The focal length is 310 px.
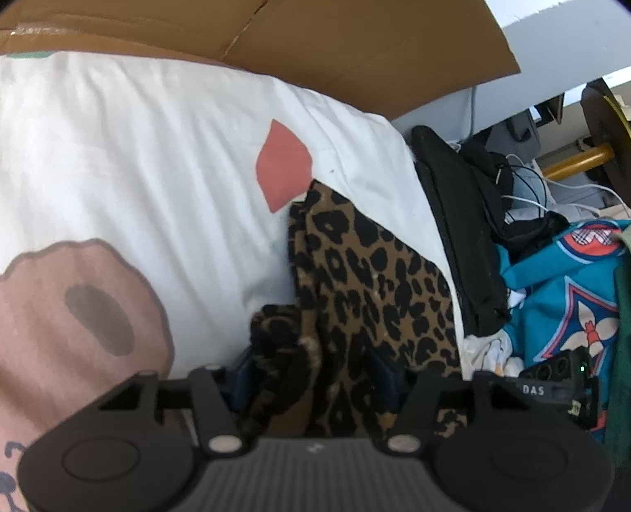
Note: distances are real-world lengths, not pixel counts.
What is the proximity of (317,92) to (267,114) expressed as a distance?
0.246ft

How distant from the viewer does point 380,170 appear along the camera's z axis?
285 mm

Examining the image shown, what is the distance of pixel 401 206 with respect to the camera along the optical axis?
0.293 metres

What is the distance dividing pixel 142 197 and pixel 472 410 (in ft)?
0.505

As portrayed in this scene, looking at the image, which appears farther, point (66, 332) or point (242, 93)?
point (242, 93)

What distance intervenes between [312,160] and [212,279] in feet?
0.435

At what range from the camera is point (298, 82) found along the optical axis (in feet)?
0.825

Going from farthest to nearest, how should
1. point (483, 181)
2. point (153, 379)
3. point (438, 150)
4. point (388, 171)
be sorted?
point (483, 181)
point (438, 150)
point (388, 171)
point (153, 379)

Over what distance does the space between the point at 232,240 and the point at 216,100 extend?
0.348ft

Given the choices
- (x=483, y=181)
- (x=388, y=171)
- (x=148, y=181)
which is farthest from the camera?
(x=483, y=181)

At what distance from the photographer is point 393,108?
29.8cm

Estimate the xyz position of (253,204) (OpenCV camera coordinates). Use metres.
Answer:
(-0.036, -0.030, 0.173)

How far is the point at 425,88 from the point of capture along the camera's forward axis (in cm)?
26.5

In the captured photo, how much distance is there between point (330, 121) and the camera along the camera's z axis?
0.262m

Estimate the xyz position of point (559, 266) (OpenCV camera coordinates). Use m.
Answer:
(0.445, 0.009, 0.425)

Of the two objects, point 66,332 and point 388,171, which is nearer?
point 66,332

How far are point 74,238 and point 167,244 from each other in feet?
0.148

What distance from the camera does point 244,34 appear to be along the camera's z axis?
7.50 inches

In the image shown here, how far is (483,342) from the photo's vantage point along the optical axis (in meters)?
0.373

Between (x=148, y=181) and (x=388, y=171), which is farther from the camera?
(x=388, y=171)

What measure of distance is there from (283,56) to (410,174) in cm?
17.8

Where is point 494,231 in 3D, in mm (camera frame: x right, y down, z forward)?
(313, -47, 470)

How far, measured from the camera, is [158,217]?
0.129 meters
